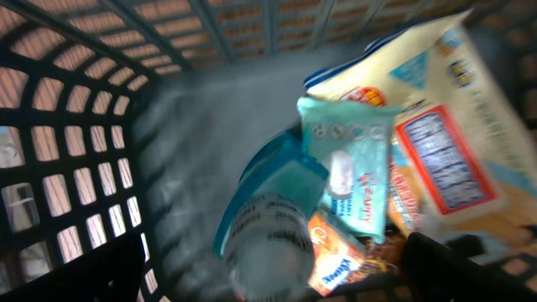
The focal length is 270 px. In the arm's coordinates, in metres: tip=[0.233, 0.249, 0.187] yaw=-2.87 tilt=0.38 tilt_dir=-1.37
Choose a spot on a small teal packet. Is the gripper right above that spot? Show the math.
Small teal packet: pixel (346, 126)
Spot straight below the gripper: (267, 247)
Gap right in the image ≈ 0.068 m
Gap up in the image ≈ 0.044 m
Image right, in the arm's axes = (cos(yaw), sin(yaw)) = (cos(-2.87), sin(-2.87)) = (-0.963, -0.268)
Image up, in the arm's axes = (-sin(yaw), cos(yaw)) = (0.268, -0.963)
Move = gap right * image right + gap up * image up = 0.068 * (-0.963, -0.268) + 0.044 * (0.268, -0.963) = (-0.054, -0.061) m
Target = tip + move = (0.233, 0.249) + (-0.054, -0.061) = (0.179, 0.188) m
Distance to move = sqrt((-0.054)^2 + (-0.061)^2) = 0.081 m
Lined up (within 0.02 m)? 0.081 >= 0.02, so no
